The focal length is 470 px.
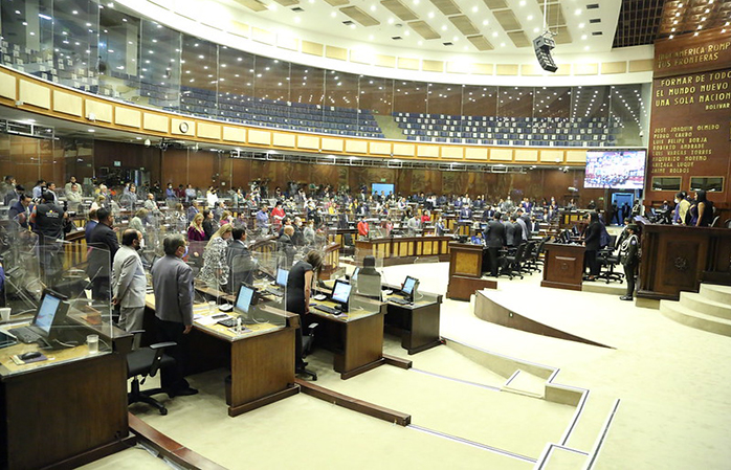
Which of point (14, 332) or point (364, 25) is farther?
point (364, 25)

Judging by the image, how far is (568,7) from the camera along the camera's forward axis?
16646 mm

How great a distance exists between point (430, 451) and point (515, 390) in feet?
5.90

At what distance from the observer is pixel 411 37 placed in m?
21.1

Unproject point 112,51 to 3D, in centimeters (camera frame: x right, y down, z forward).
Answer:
(-806, -584, 1499)

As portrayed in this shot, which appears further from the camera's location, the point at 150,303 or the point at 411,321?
the point at 411,321

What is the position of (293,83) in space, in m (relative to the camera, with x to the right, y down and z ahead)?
(-3.26, -6.90, 21.38)

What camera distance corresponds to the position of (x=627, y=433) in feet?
12.1

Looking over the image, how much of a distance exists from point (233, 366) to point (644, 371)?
4.30 metres

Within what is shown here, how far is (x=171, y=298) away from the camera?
14.3ft

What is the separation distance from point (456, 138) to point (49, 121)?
1717 cm

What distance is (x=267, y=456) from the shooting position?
355cm

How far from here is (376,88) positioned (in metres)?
23.2

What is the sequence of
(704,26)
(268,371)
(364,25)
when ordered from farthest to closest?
(364,25)
(704,26)
(268,371)

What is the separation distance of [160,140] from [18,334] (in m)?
15.4

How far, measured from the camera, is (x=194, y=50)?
1818cm

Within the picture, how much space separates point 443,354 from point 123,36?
606 inches

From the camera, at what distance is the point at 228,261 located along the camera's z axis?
5.94 metres

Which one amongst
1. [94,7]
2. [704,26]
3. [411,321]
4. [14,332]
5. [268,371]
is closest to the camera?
[14,332]

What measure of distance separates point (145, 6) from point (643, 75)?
20149mm

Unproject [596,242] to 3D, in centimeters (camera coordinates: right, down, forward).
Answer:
(455, 14, 927)

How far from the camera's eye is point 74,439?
322 cm

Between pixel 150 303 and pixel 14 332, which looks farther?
pixel 150 303
